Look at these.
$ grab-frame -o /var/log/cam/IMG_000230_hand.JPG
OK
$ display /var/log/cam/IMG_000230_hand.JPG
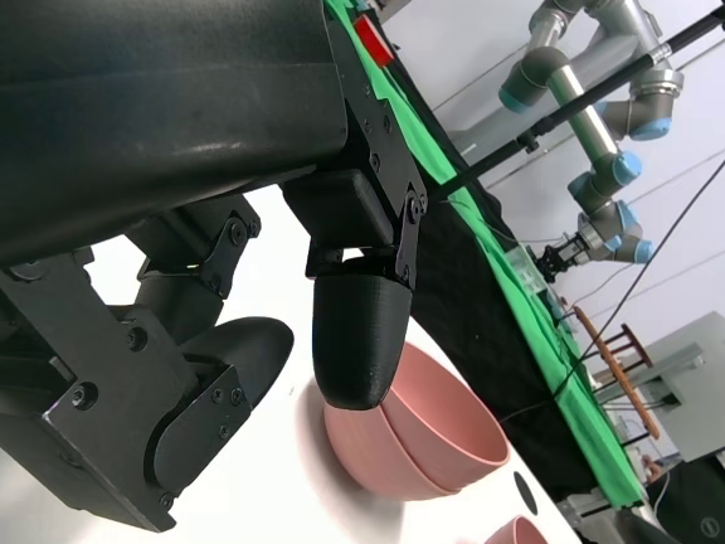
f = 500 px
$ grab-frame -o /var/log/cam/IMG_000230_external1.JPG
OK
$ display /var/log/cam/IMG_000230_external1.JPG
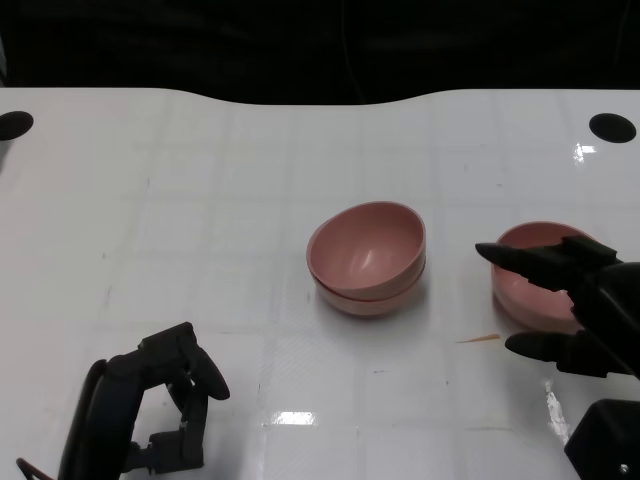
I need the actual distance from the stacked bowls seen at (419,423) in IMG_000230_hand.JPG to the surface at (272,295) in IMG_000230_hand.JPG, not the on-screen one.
About 0.14 m

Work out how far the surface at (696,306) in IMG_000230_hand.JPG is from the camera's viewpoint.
About 2.28 m

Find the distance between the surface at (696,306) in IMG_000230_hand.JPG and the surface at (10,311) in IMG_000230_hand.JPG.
About 2.72 m

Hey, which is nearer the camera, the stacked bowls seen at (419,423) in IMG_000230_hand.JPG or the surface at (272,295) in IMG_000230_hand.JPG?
The stacked bowls seen at (419,423) in IMG_000230_hand.JPG

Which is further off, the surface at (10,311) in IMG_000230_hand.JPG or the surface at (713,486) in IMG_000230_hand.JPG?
The surface at (713,486) in IMG_000230_hand.JPG

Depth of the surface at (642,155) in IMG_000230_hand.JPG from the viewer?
About 2.15 m

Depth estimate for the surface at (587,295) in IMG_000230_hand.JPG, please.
About 2.23 m

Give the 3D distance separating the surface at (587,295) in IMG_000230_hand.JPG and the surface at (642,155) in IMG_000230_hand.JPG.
About 0.64 m

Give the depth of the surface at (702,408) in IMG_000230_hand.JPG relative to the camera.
About 1.54 m

